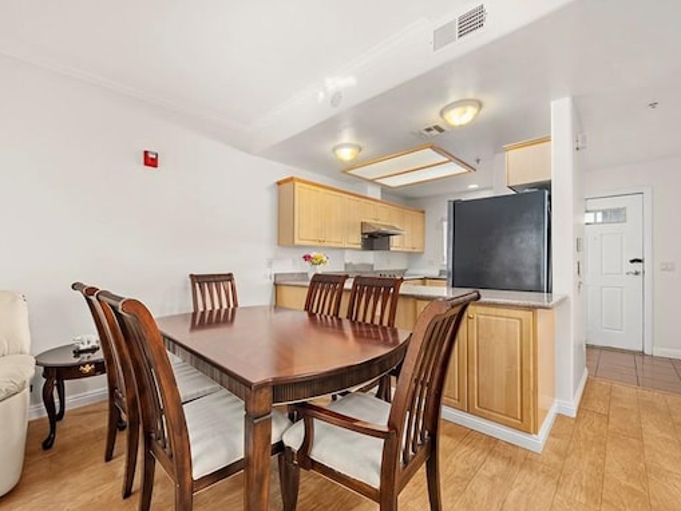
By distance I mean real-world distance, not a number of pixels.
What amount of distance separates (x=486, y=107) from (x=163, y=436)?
3090 mm

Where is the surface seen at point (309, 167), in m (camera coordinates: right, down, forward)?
(-0.44, -1.17, 4.38)

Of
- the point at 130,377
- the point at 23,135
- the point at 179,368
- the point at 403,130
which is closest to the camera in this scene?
the point at 130,377

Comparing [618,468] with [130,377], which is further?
[618,468]

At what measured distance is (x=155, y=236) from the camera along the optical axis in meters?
2.90

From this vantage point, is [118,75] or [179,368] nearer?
[179,368]

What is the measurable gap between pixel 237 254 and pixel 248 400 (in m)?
2.76

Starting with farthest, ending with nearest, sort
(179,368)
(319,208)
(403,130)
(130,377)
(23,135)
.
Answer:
(319,208), (403,130), (23,135), (179,368), (130,377)

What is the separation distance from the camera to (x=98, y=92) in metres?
2.58

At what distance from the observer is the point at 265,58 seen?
8.09 feet

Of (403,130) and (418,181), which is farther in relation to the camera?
(418,181)

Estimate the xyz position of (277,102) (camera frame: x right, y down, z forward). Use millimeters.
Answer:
(-626, -1477, 3145)

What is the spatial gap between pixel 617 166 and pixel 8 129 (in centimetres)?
644

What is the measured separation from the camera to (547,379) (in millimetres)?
2363

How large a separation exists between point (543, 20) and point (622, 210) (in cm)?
382

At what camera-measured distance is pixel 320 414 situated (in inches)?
43.5

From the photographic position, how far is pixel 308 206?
4.03 metres

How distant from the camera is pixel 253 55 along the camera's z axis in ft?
7.96

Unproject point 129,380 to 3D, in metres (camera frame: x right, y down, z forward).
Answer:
(-0.95, 0.56, 1.36)

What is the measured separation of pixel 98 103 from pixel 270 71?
1461 mm

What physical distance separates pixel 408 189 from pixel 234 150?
3.36 meters

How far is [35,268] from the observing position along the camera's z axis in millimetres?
2231

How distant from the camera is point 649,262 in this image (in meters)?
4.35
